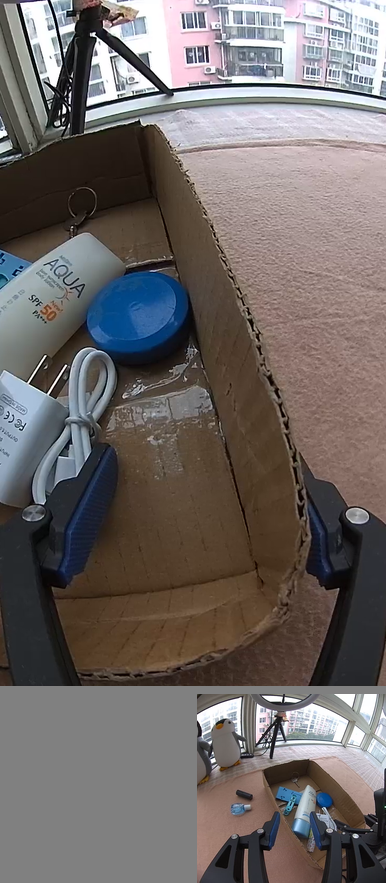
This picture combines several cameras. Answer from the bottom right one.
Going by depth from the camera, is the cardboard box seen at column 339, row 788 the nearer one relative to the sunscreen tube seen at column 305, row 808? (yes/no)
no

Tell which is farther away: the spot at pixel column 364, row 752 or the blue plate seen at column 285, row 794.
spot at pixel column 364, row 752

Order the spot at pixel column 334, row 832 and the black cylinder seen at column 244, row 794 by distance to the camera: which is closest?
spot at pixel column 334, row 832

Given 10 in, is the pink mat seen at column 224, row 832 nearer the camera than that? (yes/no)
yes

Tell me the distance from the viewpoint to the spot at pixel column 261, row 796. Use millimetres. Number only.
239

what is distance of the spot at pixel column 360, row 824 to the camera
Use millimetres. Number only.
166

